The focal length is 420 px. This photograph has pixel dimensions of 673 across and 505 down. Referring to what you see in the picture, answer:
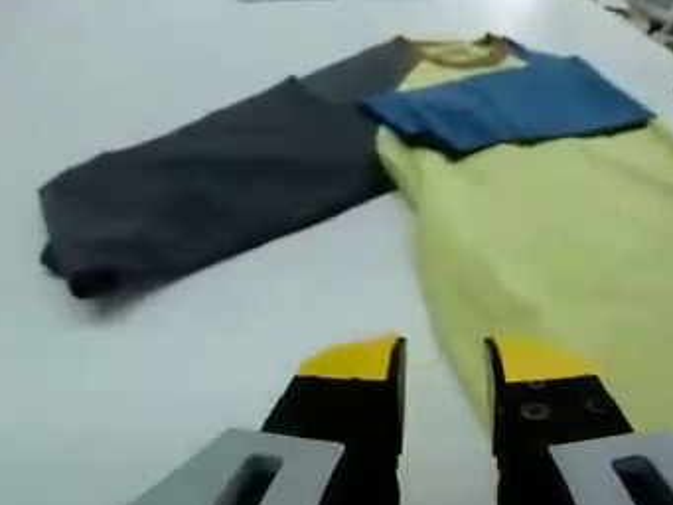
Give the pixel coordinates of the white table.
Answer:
[30,287]

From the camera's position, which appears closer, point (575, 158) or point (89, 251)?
point (89, 251)

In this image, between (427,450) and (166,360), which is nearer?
(427,450)

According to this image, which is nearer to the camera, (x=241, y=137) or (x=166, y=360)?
(x=166, y=360)

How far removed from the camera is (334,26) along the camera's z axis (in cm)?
41.5

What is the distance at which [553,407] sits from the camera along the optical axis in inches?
3.01

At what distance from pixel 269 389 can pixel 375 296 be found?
74 mm

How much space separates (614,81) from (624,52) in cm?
15.3

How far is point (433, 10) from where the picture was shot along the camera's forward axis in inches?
18.63

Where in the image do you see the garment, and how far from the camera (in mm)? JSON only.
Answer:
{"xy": [587, 249], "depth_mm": 236}

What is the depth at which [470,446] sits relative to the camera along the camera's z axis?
0.169 metres

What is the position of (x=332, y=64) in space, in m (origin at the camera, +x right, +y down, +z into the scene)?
(-0.009, -0.172, 0.361)

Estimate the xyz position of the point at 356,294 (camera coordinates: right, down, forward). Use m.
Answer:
(0.010, 0.022, 0.219)

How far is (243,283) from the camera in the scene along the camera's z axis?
0.220 m

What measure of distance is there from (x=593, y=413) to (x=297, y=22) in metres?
0.463

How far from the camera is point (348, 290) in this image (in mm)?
220

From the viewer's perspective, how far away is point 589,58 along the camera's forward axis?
1.438ft

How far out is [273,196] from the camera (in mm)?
253

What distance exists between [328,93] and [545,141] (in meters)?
0.186
